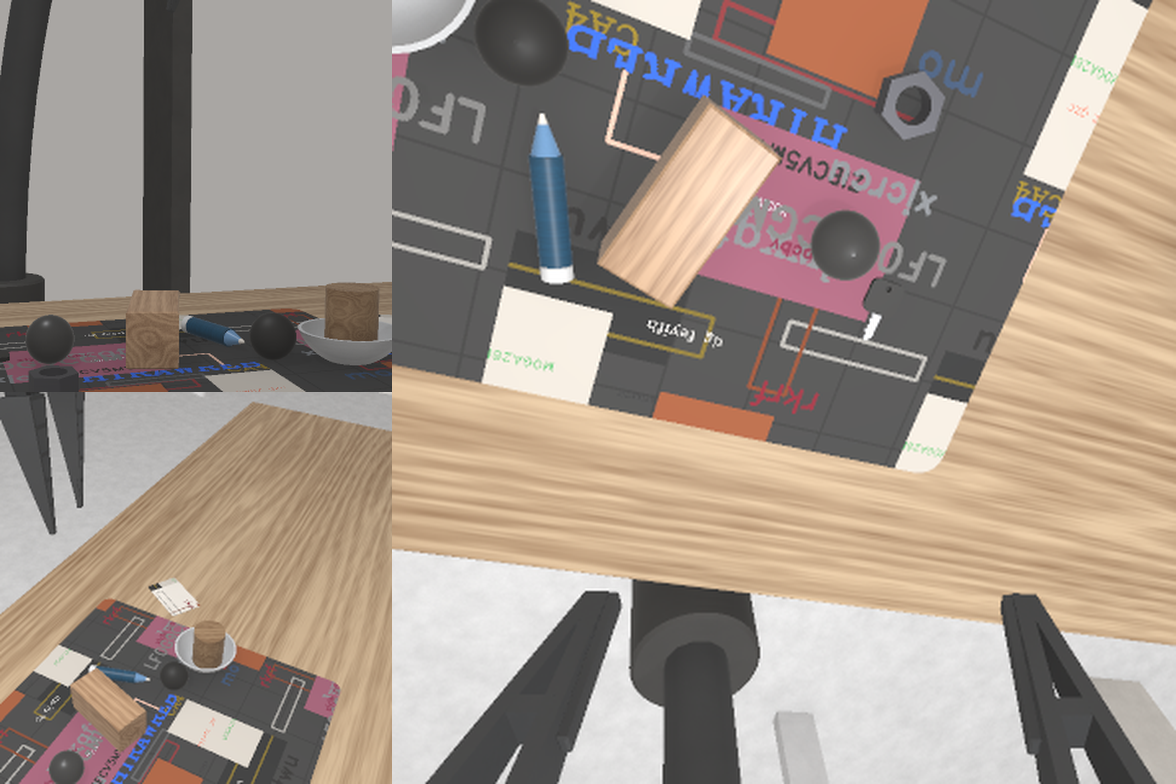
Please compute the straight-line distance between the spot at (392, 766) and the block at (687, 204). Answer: 179.6 cm
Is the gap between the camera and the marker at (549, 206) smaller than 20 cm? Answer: no
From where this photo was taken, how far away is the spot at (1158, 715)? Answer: 194.5 cm
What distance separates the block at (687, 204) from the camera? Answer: 37.0 cm
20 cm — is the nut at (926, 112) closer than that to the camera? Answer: no
